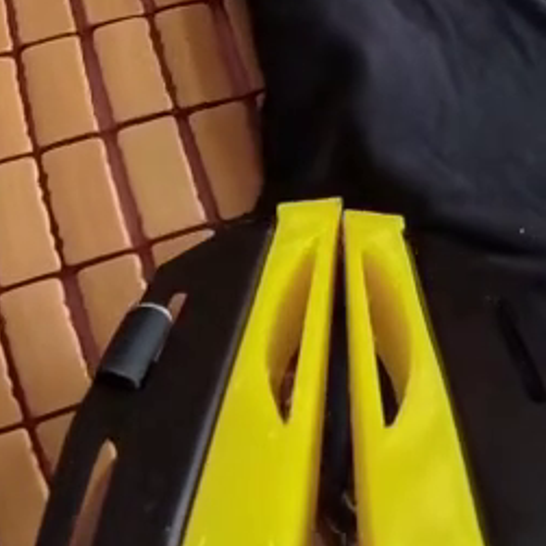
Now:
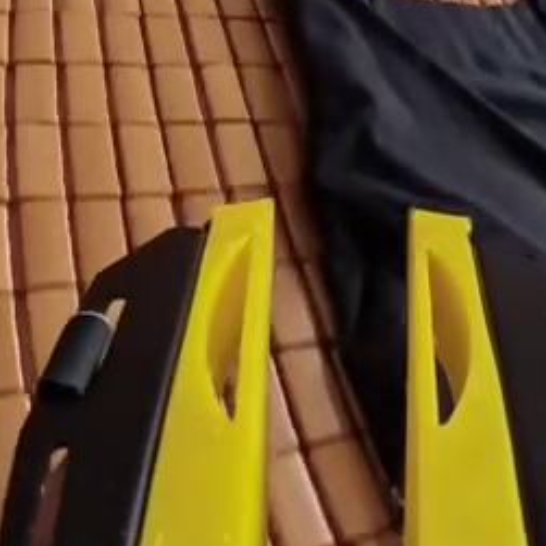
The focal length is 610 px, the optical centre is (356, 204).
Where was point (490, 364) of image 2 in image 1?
moved
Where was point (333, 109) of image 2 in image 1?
[295, 85]
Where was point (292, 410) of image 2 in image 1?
out of view
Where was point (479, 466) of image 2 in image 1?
moved
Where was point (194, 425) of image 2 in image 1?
moved
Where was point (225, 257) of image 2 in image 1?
moved
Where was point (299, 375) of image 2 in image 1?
hidden
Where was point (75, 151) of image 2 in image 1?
out of view
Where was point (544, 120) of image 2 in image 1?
out of view
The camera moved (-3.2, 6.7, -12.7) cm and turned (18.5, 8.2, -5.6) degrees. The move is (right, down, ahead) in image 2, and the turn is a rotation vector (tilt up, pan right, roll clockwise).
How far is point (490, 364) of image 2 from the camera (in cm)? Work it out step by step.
In image 1: it moved, so can't triangulate
Depth ≈ 8.6 cm
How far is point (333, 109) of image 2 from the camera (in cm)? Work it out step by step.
In image 1: (295, 85)
Lens distortion: small
With the camera's turn undone = (295, 85) rotated by (-18.5, -8.2, 5.6) degrees = (208, 274)
Parallax in y = 274 − 109 = 165 px
Pixels from centre = 274 − 204 = 70 px
Depth = (focal length × move down − pixels from centre × move ahead) / parallax = (610 × 6.7 − 70 × (-12.7)) / 165 = (4087 − (-889)) / 165 = 4976 / 165 = 30.2 cm
